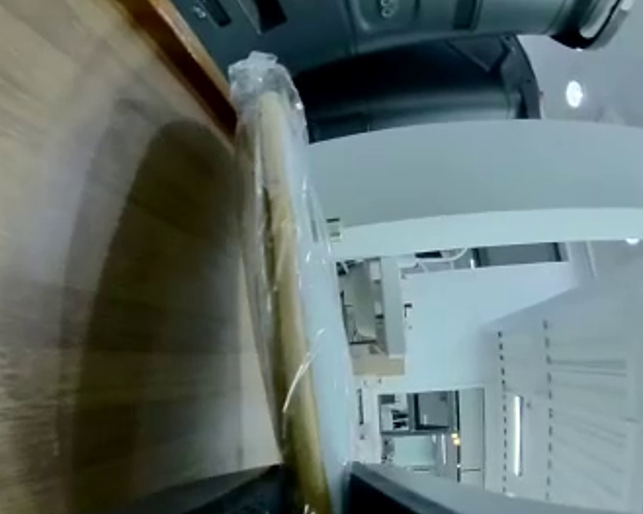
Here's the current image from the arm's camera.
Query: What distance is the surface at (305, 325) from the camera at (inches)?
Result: Around 3.8 inches
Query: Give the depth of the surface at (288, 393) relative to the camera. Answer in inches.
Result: Around 3.4 inches
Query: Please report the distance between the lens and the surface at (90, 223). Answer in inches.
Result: Around 3.7 inches
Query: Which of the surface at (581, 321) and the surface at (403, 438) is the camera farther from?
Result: The surface at (403, 438)
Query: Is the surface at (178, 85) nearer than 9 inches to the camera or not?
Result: Yep
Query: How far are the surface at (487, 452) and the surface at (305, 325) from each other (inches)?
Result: Around 224.0 inches
